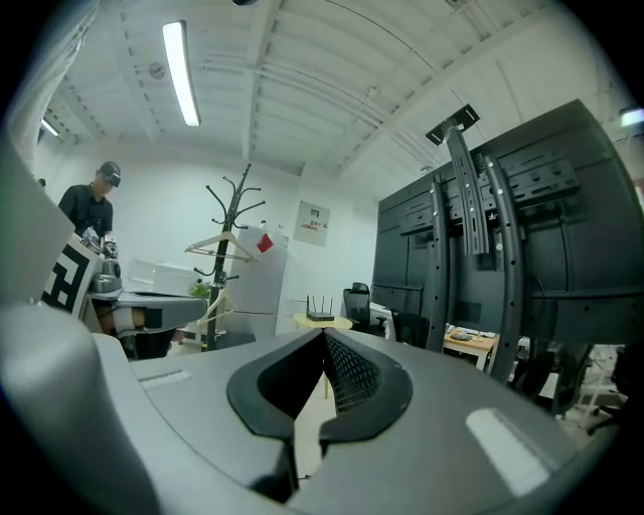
- closer one (the point at <320, 291>, the point at <454, 265>): the point at <454, 265>
- lens-to-point at <255, 166> distance: 2.00 meters
- the point at <362, 215> vs the point at <433, 130> farther: the point at <362, 215>
